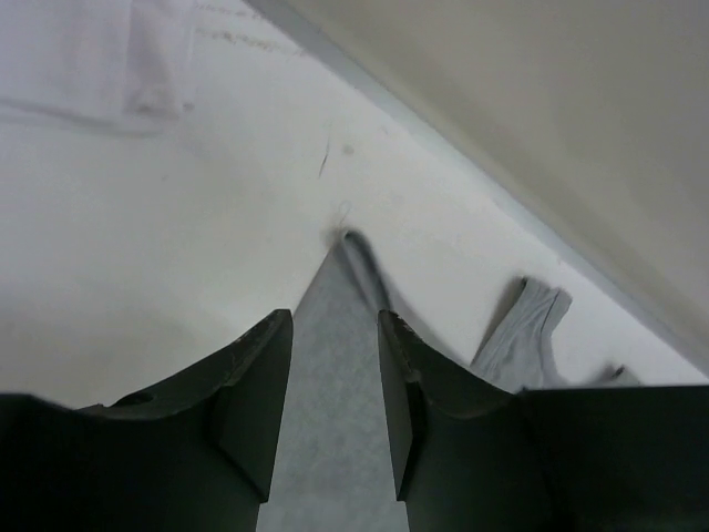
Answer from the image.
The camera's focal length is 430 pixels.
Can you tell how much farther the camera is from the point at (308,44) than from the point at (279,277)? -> That's about 4.2 cm.
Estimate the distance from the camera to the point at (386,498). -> The depth is 25.9 cm.
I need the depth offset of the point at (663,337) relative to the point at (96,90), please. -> My estimate is 21.3 cm.
